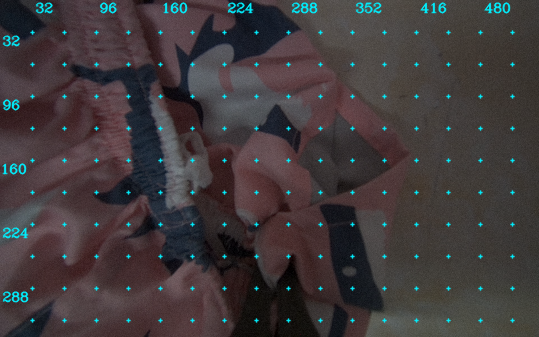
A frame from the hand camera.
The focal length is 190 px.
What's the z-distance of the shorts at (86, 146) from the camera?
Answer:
3.4in
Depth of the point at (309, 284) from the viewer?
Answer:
2.9in
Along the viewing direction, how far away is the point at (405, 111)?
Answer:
3.8in
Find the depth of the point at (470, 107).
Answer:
3.6in
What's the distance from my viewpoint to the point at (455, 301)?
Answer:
3.7in
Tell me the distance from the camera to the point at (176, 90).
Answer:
3.6in
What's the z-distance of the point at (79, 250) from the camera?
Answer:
3.3in
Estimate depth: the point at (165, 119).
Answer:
3.2in
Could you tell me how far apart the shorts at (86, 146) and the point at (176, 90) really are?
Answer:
1.8in
